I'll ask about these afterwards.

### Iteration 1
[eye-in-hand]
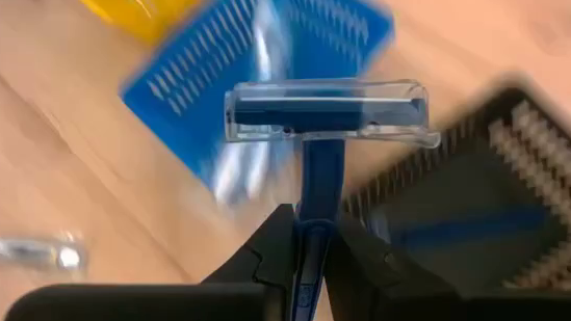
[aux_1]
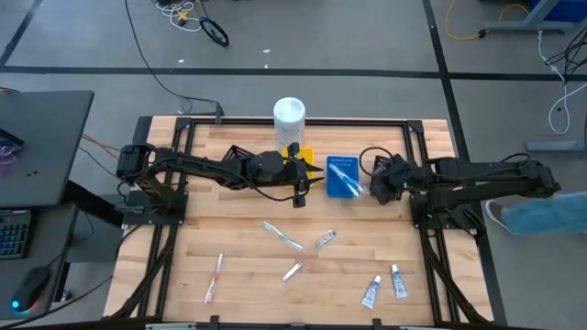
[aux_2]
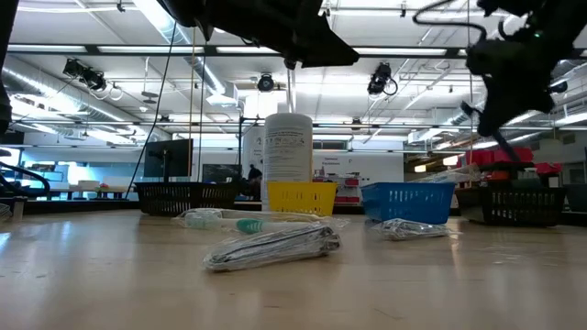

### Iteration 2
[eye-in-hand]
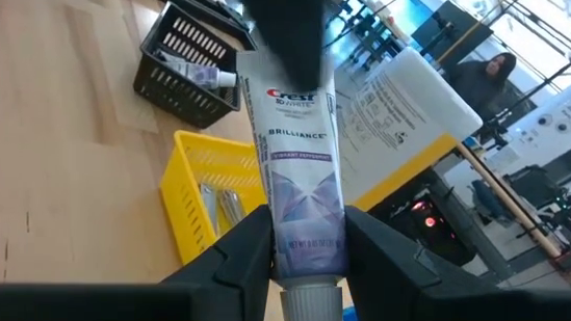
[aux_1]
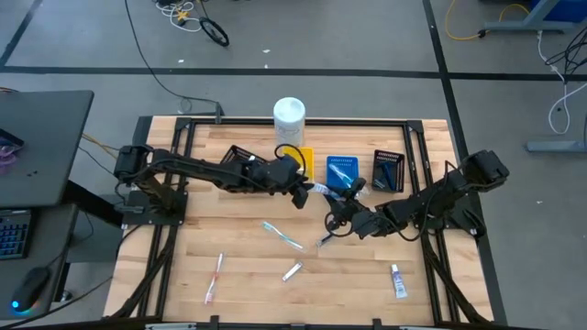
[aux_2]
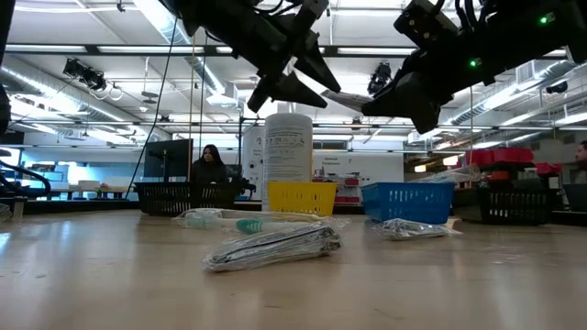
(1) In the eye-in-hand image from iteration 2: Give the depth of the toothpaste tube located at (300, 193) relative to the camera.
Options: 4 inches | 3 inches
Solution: 4 inches
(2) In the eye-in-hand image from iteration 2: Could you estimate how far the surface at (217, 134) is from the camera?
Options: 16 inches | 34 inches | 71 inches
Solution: 16 inches
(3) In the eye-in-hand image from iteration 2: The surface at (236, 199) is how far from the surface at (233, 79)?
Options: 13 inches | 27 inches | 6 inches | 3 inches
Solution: 6 inches
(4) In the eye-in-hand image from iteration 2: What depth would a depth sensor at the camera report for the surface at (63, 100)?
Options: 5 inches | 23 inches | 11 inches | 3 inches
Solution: 11 inches
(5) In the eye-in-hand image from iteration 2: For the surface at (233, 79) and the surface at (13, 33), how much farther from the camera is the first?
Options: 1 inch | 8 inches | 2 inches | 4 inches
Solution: 4 inches
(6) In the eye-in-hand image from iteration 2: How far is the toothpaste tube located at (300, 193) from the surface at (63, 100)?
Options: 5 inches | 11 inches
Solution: 11 inches
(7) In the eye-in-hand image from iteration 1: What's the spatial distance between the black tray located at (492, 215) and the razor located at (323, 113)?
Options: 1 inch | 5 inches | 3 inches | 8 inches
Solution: 8 inches
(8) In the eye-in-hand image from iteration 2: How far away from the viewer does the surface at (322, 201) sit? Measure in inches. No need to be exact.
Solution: 4 inches
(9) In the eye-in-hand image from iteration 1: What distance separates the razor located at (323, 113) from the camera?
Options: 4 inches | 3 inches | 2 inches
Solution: 3 inches
